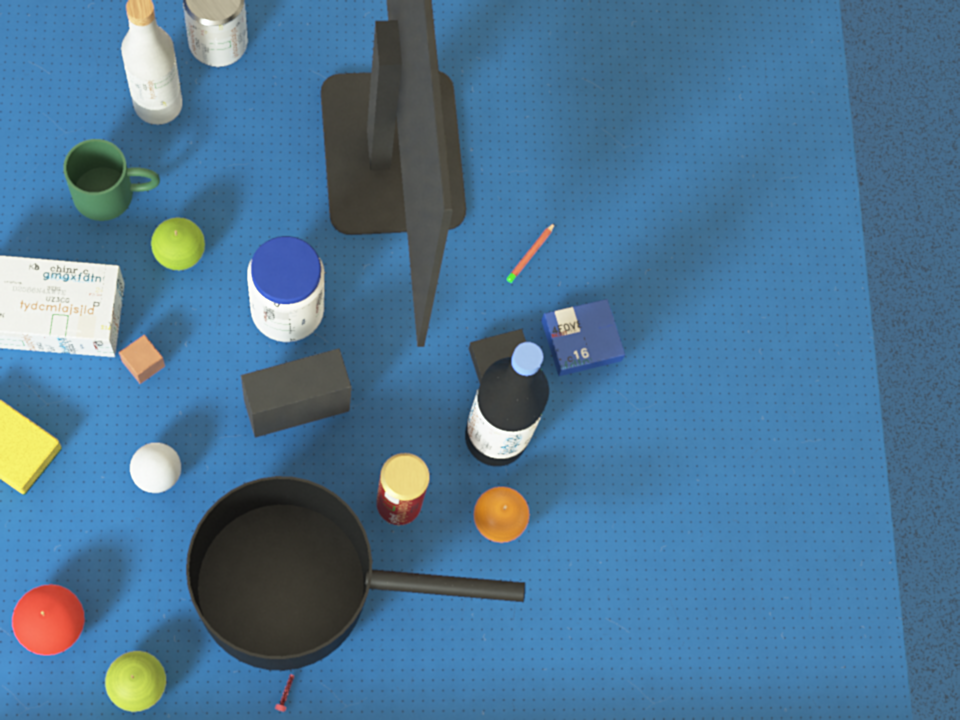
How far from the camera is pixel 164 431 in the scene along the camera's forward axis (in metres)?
1.911

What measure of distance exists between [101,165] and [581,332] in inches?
24.50

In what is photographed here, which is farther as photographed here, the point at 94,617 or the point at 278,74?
the point at 278,74

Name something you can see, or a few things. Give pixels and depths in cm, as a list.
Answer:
- block (142,359): 189.8 cm
- box (583,337): 197.1 cm

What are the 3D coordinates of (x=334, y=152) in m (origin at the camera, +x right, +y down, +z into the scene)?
(-0.182, -0.259, 2.034)

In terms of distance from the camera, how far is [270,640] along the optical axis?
1.843 metres

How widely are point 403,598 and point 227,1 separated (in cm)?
74.8

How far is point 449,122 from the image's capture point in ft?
6.767

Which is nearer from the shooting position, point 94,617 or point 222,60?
point 94,617

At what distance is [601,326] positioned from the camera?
1.978 metres

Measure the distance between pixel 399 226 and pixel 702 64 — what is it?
0.467 metres

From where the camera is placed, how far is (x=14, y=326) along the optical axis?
1.870 meters

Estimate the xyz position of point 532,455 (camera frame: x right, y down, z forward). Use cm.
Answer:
(6.3, 11.4, 194.6)

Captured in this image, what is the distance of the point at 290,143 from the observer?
204.3cm

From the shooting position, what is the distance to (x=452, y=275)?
2.008 m

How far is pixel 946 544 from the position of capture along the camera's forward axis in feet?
8.734

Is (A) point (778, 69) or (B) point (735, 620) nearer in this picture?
(B) point (735, 620)

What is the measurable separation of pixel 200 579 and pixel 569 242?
0.613m
